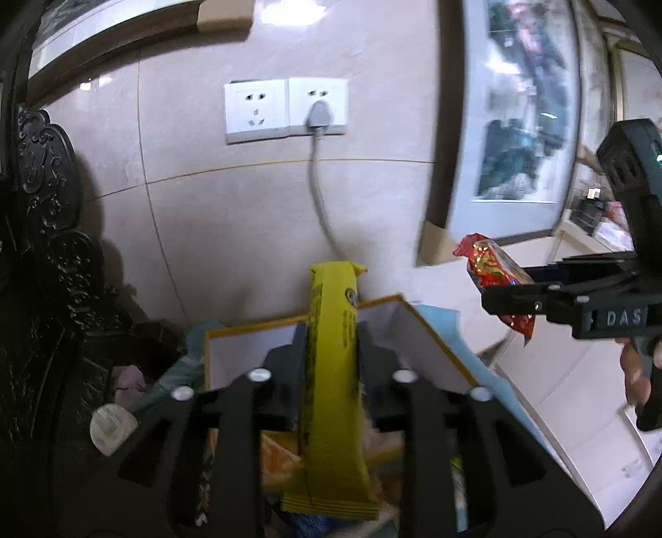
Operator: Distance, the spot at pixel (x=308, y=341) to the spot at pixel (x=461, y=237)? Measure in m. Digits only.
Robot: 0.474
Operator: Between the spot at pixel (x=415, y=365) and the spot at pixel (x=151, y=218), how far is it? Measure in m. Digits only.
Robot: 0.491
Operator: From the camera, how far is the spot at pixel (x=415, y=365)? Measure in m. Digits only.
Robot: 0.398
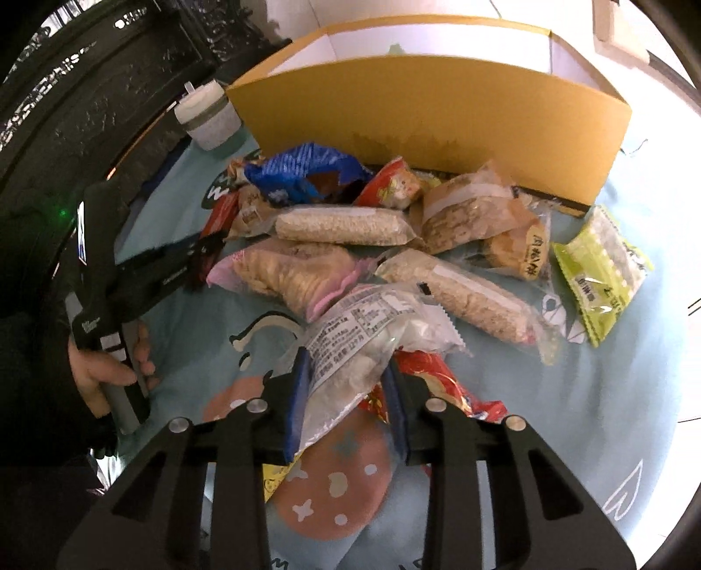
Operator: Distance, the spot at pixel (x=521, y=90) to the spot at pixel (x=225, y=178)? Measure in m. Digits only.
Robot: 0.352
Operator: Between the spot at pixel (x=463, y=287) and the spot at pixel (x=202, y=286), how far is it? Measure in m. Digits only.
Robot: 0.236
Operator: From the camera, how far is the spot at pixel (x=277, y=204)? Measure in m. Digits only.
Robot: 0.210
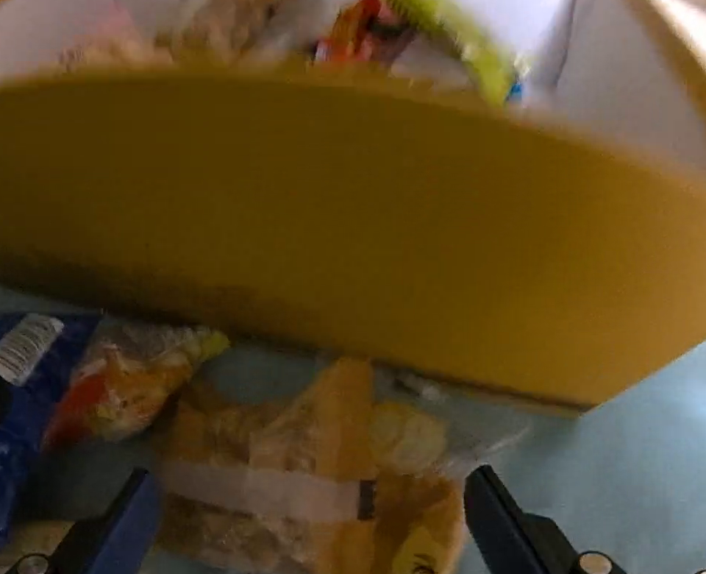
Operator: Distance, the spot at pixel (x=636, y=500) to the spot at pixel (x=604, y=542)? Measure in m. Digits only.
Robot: 0.022
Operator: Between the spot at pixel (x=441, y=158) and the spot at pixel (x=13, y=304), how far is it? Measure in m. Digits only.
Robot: 0.208
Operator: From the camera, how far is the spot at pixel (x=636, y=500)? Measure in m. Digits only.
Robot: 0.136
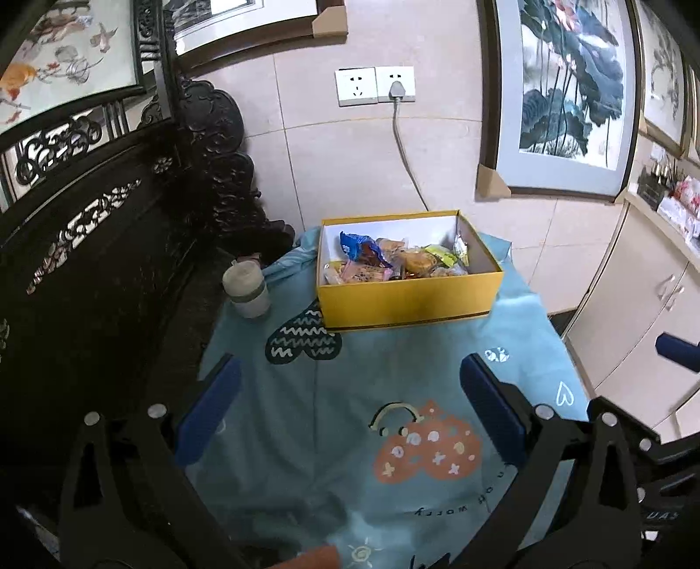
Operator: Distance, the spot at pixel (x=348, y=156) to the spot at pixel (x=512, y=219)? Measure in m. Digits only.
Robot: 0.520
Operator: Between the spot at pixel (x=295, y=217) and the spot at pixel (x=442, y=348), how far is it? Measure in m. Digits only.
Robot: 0.482
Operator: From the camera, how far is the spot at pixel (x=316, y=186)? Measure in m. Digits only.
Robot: 0.631
